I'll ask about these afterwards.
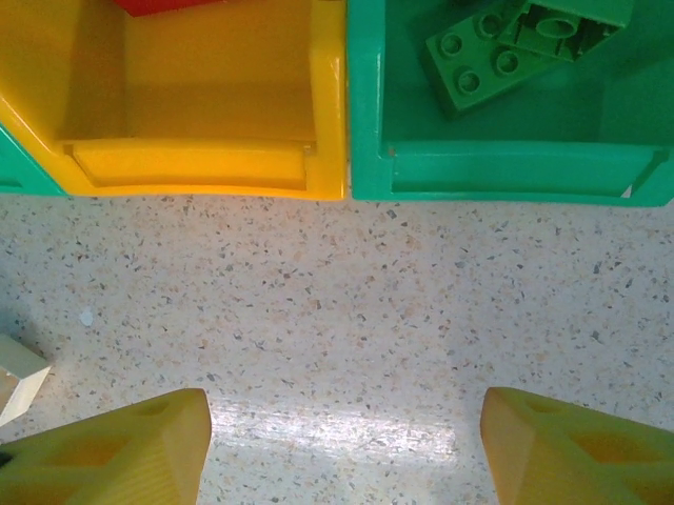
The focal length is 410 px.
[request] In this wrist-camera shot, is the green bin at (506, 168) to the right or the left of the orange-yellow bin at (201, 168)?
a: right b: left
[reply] a: right
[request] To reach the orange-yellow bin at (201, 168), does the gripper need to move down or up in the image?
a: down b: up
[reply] b: up
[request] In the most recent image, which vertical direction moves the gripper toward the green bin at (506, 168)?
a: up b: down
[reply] a: up
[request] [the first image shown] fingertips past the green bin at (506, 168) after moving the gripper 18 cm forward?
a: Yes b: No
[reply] a: Yes
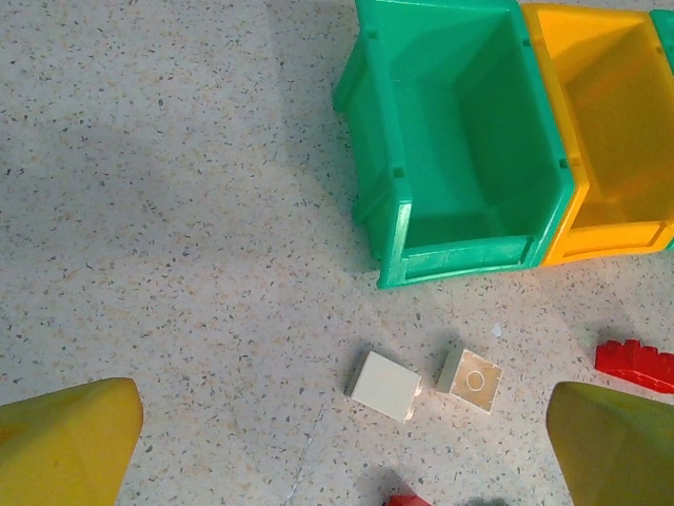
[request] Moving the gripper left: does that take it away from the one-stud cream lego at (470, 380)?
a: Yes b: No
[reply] a: Yes
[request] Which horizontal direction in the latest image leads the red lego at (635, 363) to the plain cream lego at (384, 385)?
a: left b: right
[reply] a: left
